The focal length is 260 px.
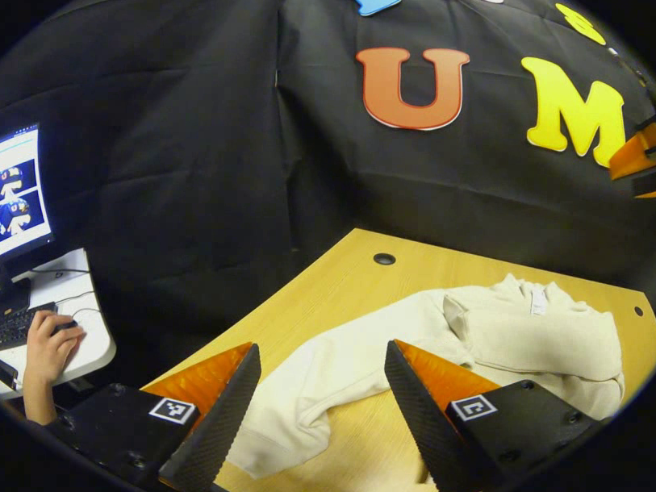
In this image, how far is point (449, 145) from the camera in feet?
1.795

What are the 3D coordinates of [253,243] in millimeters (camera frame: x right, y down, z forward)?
(-245, -10, 825)

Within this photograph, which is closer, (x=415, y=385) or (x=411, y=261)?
(x=415, y=385)

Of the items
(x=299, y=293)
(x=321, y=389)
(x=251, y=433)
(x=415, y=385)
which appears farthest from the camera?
(x=299, y=293)

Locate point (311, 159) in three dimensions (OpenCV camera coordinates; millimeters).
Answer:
(-49, -302, 750)

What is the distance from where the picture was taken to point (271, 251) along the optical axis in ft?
2.866

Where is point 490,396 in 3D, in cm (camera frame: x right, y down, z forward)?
(6.0, 6.3, 6.5)

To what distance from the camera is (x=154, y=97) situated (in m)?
0.476

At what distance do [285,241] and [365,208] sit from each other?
0.314 meters

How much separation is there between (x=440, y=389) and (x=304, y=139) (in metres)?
0.778

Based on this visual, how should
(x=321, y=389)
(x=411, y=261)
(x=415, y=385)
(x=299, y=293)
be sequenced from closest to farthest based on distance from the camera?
(x=415, y=385) → (x=321, y=389) → (x=299, y=293) → (x=411, y=261)

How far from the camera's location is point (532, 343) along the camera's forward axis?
0.295m

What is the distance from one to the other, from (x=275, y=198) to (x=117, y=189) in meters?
0.503

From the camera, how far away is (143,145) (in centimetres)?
52.4

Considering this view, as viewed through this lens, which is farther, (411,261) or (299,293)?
(411,261)

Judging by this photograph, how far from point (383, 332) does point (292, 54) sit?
85.5 cm

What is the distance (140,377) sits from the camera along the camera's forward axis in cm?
70.9

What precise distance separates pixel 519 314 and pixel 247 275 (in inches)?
31.76

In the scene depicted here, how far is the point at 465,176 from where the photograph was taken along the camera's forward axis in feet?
1.830

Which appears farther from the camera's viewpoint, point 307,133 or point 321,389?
point 307,133

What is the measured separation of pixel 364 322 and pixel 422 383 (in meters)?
0.305

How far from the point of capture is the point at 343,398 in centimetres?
25.1

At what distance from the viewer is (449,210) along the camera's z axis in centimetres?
61.5
